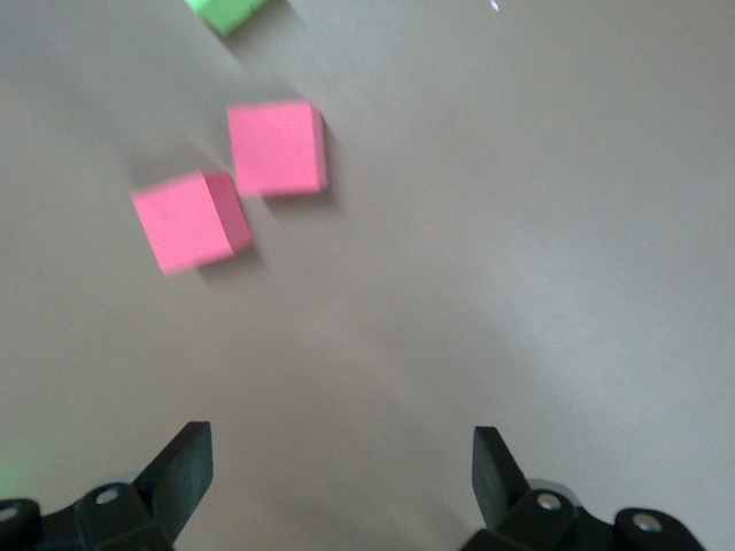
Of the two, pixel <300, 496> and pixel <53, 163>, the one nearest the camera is pixel <53, 163>.
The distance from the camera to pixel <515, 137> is 0.365 m.
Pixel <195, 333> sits 0.417 m from the camera.
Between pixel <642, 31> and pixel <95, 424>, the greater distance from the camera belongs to pixel <95, 424>.
